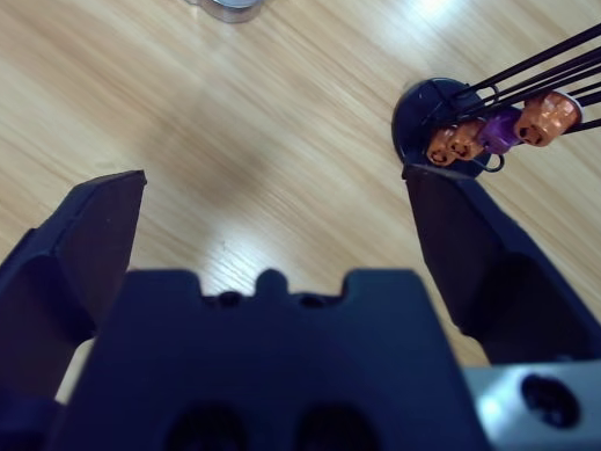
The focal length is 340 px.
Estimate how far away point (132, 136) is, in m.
0.29
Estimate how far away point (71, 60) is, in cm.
28.6
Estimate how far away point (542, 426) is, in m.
0.04
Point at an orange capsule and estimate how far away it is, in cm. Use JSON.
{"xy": [550, 114], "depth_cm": 21.0}
